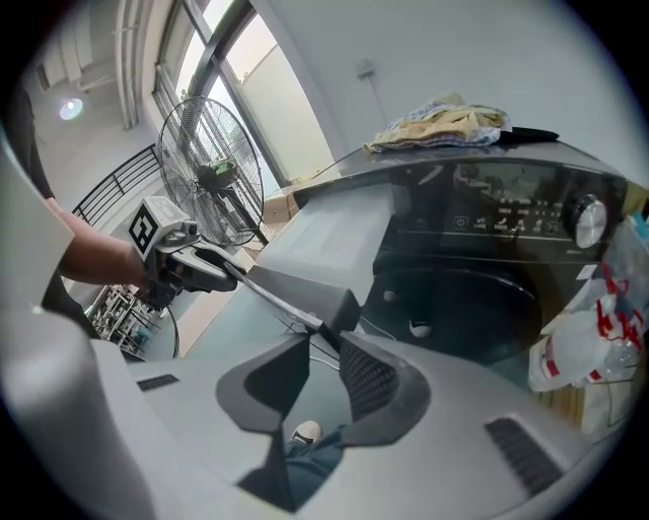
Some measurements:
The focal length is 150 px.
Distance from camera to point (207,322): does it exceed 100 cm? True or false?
True.
